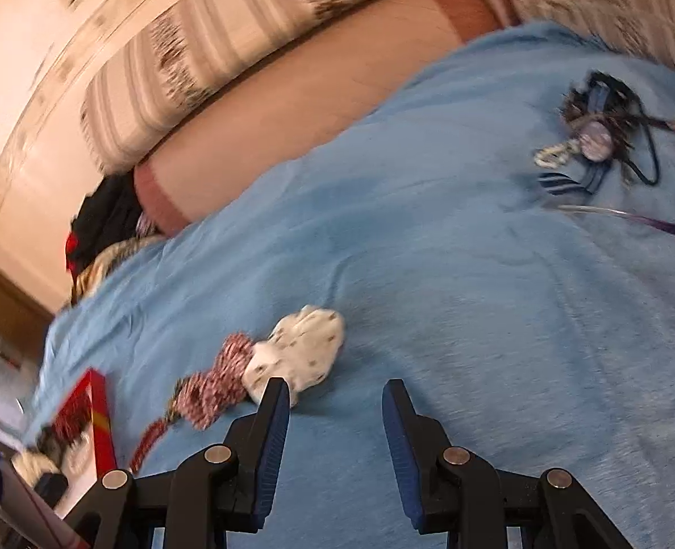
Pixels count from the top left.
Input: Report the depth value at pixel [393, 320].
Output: Looks like 251 mm.
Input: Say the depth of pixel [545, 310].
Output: Around 187 mm.
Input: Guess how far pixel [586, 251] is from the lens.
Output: 183 mm from the camera.
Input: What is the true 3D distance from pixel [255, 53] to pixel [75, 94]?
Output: Approximately 647 mm.
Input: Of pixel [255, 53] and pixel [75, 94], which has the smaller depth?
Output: It looks like pixel [255, 53] is nearer.
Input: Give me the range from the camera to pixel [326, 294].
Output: About 308 mm.
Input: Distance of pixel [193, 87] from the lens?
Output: Estimated at 491 mm.
